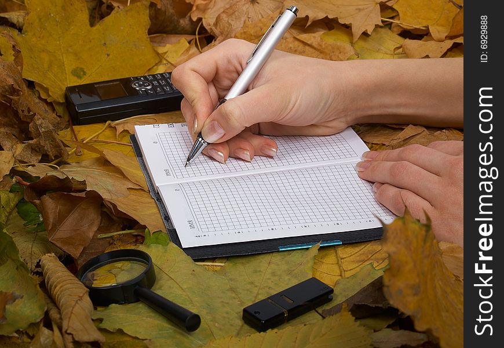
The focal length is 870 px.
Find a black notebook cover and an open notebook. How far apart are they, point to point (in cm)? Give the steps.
Black notebook cover: pixel (251, 244), depth: about 54.6 cm
Open notebook: pixel (261, 193), depth: about 59.4 cm
Difference in the image plane: about 3.2 cm
Depth difference = 59.4 - 54.6 = 4.8 cm
Distance = sqrt(difference in the image plane^2 + depth difference^2) = sqrt(3.2^2 + 4.8^2) = 5.8 cm
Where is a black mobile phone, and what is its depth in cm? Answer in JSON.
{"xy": [122, 98], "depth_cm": 69.4}
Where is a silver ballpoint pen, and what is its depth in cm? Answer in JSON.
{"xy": [251, 67], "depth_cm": 65.2}
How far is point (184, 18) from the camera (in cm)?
79.8
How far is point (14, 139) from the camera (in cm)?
61.1
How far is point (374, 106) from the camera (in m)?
0.69
